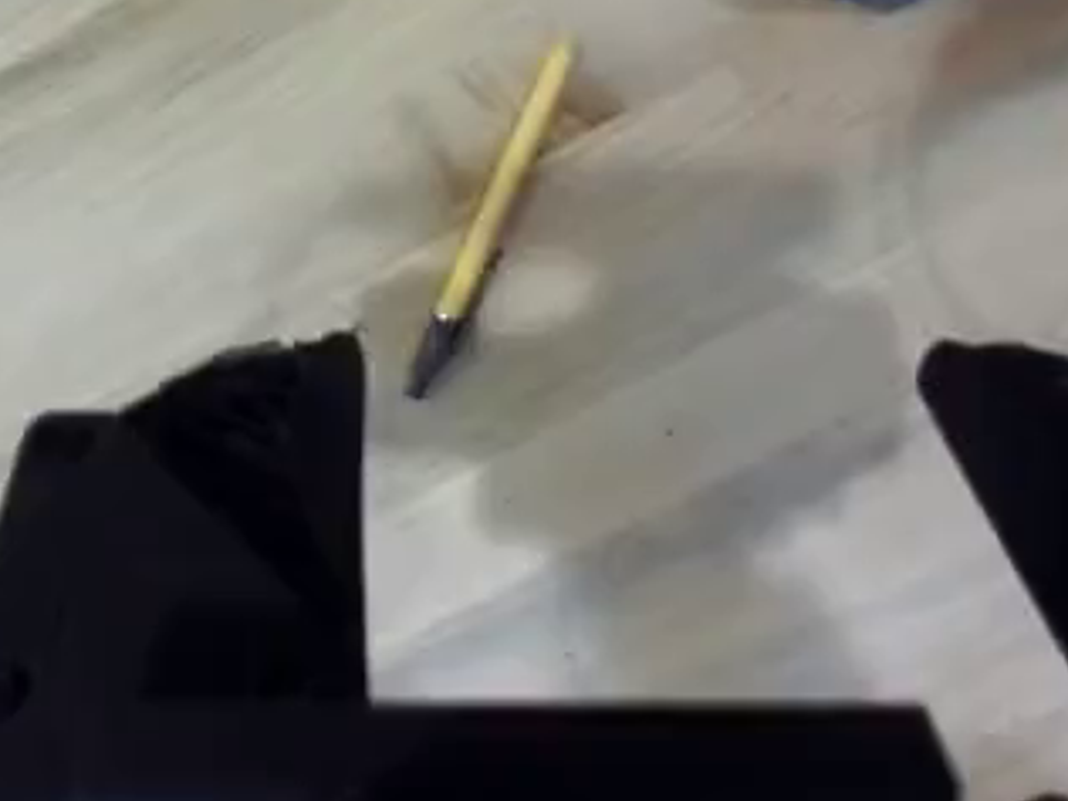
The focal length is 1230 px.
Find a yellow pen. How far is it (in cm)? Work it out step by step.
Location: (515, 163)
Endpoints: (419, 396), (563, 43)
Size in pixels = √((563 - 419)² + (396 - 43)²) = 381 px
Actual size ≈ 14.3 cm
Depth = focal length · actual size / size in pixels = 1230 · 14.3 / 381 = 46.2 cm
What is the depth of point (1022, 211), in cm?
44.2
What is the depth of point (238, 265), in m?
0.48
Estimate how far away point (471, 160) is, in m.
0.47
